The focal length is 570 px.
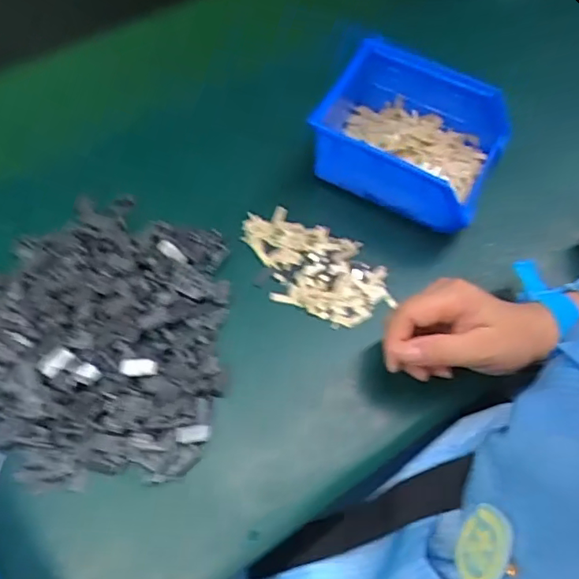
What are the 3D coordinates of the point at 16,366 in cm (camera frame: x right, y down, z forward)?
(-18.3, 5.1, 37.9)

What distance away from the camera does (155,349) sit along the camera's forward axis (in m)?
0.40

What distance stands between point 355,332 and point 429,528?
5.59 inches

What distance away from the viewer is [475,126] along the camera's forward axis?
47.9 cm

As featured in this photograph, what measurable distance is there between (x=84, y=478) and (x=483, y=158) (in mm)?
394

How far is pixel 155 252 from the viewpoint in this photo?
43.5 cm

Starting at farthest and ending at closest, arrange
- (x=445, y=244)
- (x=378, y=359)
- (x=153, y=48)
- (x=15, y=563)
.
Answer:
1. (x=153, y=48)
2. (x=445, y=244)
3. (x=378, y=359)
4. (x=15, y=563)

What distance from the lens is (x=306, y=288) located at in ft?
1.43

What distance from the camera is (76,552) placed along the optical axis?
0.35 m

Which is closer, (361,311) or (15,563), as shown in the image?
(15,563)

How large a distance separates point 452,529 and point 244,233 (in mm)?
263

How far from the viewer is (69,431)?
372 millimetres

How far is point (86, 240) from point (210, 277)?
9.9 cm

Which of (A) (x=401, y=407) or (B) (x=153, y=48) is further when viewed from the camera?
(B) (x=153, y=48)

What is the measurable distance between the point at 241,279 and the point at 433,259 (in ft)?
0.52

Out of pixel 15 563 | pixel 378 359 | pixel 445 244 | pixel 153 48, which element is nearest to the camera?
pixel 15 563

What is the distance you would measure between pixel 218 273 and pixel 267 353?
73 mm

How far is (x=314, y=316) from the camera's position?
428mm

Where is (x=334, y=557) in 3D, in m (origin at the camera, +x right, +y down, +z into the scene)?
(0.033, 0.196, 0.416)

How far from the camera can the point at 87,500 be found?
36.6 centimetres

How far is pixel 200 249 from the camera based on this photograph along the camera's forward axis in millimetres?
442

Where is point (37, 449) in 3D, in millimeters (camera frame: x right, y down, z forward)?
(-164, 104, 369)

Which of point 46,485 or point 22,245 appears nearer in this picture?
point 46,485
